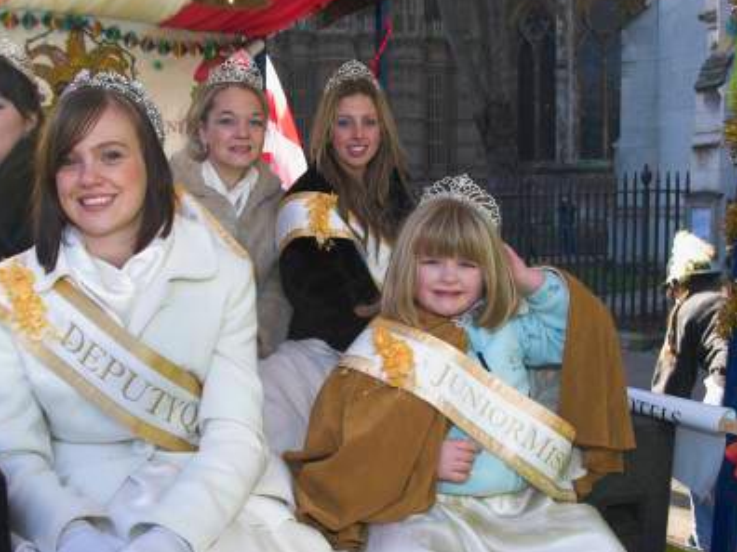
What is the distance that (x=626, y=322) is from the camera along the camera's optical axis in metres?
12.3

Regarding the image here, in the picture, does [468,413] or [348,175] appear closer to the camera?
[468,413]

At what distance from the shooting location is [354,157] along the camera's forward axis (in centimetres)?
360

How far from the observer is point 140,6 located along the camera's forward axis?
5.98m

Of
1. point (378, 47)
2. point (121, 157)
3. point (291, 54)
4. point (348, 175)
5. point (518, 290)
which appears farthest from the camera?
point (291, 54)

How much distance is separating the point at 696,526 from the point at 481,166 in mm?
23423

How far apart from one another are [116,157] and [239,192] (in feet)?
4.60

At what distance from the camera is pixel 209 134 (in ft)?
12.2

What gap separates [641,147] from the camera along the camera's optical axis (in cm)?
2118

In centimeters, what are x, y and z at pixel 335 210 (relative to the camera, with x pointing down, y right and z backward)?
(-25, -13, -348)

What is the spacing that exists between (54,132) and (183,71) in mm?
4532

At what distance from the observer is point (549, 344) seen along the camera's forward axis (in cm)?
286

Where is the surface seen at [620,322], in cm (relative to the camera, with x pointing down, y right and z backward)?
(63, 338, -1228)

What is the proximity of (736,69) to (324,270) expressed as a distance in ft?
5.11

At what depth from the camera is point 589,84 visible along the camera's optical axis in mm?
24274

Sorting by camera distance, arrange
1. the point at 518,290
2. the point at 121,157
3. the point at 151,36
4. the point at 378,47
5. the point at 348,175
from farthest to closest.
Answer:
the point at 151,36
the point at 378,47
the point at 348,175
the point at 518,290
the point at 121,157

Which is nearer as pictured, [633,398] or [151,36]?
[633,398]

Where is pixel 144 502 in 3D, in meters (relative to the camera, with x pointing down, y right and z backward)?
(0.55, -0.54, -2.16)

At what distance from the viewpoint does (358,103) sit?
140 inches

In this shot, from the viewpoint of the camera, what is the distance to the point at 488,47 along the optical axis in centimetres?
2592

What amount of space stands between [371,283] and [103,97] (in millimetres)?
1417

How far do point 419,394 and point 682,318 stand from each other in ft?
7.20
